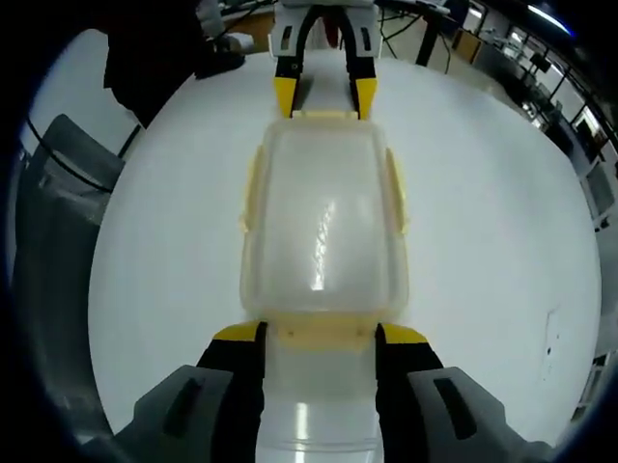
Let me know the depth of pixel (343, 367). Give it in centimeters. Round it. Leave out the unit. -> 11
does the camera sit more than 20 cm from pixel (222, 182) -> no
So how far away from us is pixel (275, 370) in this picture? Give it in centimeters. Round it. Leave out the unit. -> 11
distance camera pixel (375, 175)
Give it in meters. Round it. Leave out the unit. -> 0.16
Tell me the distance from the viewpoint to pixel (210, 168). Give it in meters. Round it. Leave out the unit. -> 0.16
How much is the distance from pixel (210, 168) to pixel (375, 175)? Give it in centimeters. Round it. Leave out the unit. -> 15
